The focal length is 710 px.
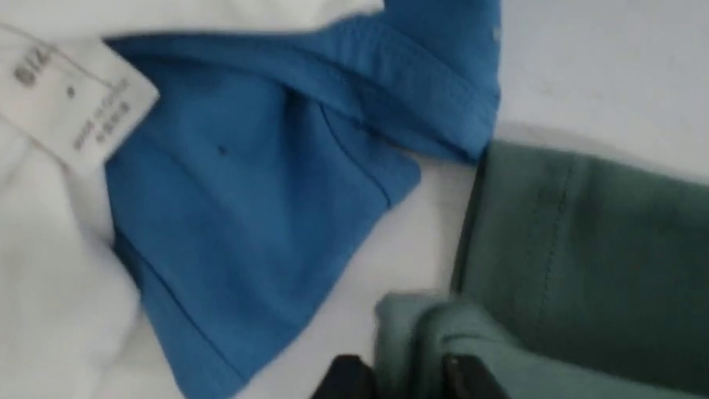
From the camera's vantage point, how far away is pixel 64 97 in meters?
0.147

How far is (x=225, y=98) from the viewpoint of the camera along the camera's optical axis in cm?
16.3

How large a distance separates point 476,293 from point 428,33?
65 millimetres

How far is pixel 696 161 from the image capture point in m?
0.178

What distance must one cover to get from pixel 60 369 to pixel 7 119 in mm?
68

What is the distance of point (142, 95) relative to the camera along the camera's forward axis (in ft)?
0.509

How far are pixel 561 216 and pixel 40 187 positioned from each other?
118mm

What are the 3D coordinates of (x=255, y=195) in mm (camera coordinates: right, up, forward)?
(-23, 1, 171)

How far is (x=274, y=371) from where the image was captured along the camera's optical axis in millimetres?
191

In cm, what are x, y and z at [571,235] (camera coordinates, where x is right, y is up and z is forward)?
(5.4, -0.9, 17.4)

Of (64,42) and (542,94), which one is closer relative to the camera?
(64,42)

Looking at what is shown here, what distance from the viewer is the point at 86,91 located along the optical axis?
15.0 centimetres

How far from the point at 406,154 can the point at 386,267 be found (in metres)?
0.030

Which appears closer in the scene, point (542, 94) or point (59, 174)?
point (59, 174)

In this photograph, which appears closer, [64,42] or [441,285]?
[64,42]

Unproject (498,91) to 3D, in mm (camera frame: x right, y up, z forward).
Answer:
(35, 27, 174)

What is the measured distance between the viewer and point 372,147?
0.179 metres

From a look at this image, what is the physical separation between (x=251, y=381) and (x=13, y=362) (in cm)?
5.8

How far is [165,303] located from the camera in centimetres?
17.2

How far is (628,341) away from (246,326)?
93mm

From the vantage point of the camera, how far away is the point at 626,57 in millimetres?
183
